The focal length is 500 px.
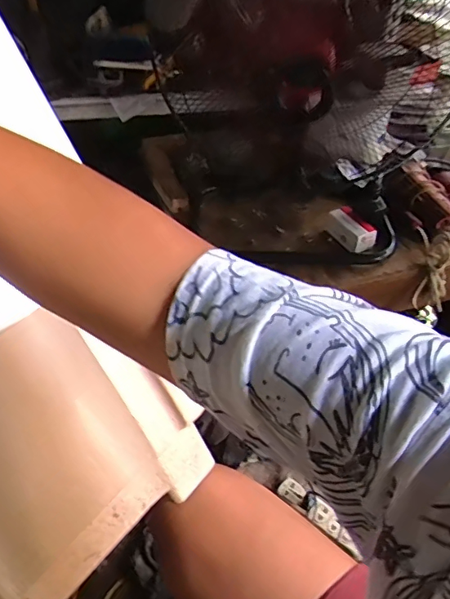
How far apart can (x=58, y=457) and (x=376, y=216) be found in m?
0.721

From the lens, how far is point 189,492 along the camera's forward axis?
52.5 cm

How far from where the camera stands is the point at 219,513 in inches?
20.85

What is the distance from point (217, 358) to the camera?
249 millimetres

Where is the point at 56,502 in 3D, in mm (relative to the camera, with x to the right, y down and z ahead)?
(-147, 177, 434)

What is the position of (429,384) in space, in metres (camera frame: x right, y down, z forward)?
(0.085, 0.036, 0.209)

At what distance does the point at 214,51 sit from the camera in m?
1.236

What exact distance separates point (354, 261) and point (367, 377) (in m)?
0.732

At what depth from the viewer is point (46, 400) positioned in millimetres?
428

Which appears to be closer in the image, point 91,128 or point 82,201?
point 82,201

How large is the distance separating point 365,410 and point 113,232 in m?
0.154

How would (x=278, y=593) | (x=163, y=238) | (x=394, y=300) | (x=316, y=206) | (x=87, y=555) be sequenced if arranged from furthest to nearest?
(x=316, y=206)
(x=394, y=300)
(x=278, y=593)
(x=87, y=555)
(x=163, y=238)

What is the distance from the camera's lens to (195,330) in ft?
0.841

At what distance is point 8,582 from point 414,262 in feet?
2.614

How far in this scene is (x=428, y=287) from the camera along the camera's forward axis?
917 millimetres

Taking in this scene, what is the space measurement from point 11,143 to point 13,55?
0.223 metres

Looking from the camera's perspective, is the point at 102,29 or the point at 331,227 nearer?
the point at 331,227

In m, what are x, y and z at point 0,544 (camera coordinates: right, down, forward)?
(-0.176, 0.192, 0.388)

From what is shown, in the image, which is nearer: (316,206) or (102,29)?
(316,206)

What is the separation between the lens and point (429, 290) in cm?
92.1

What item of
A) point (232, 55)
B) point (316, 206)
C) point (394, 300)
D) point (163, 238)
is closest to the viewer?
point (163, 238)

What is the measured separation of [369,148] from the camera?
3.463 feet

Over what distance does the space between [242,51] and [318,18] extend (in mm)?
373
